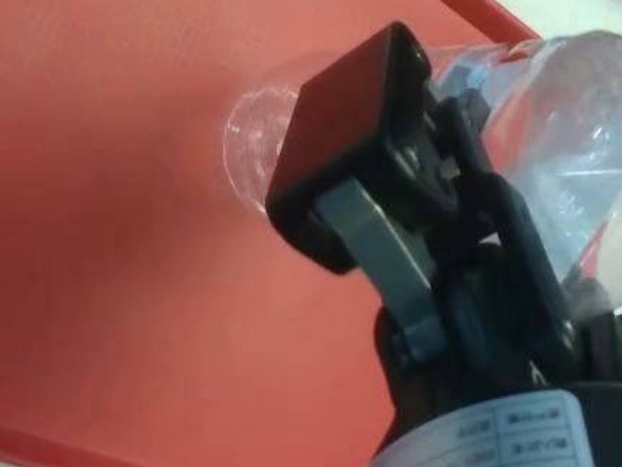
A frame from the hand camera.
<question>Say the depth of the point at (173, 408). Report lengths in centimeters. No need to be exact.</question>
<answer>37 cm</answer>
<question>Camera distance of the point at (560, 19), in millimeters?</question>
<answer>451 mm</answer>
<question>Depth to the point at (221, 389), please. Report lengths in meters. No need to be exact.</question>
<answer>0.38 m</answer>
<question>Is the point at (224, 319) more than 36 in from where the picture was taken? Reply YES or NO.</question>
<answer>NO</answer>
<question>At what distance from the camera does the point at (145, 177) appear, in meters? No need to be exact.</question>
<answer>0.36 m</answer>
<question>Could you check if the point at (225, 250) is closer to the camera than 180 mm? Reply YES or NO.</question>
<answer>NO</answer>
